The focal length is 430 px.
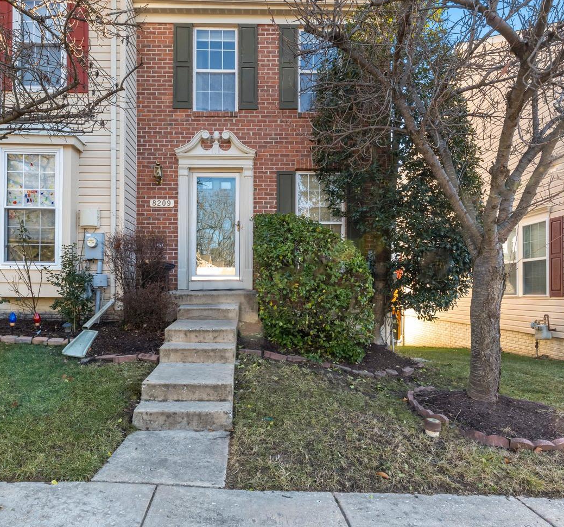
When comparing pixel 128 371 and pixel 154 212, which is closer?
pixel 128 371

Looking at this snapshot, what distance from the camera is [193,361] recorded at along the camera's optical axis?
4624 mm

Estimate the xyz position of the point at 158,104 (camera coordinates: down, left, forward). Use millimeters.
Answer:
(-2697, 2086, 7330)

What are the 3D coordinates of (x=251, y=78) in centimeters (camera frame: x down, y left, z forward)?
(-314, 52, 735)

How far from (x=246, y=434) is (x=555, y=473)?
218cm

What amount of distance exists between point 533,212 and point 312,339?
6.28m

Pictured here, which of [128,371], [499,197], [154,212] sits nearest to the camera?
[499,197]

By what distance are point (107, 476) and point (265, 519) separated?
1.08 meters

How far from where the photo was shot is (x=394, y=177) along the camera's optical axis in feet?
20.2

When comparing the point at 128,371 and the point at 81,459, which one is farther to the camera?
the point at 128,371

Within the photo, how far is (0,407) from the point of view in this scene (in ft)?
11.9

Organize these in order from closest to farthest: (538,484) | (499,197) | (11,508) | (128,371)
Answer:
(11,508)
(538,484)
(499,197)
(128,371)

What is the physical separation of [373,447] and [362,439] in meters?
0.14

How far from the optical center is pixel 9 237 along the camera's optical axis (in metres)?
6.49

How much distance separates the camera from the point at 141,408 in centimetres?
360

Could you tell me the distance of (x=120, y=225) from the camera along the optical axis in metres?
6.69

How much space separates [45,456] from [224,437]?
1233 millimetres

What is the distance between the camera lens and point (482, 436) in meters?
3.36

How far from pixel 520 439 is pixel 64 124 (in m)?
4.54

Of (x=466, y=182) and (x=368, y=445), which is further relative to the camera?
(x=466, y=182)

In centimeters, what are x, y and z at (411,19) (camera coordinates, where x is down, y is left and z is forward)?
(-209, -111, 369)

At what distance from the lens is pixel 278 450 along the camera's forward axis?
3115 mm

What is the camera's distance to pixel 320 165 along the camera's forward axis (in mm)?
6750
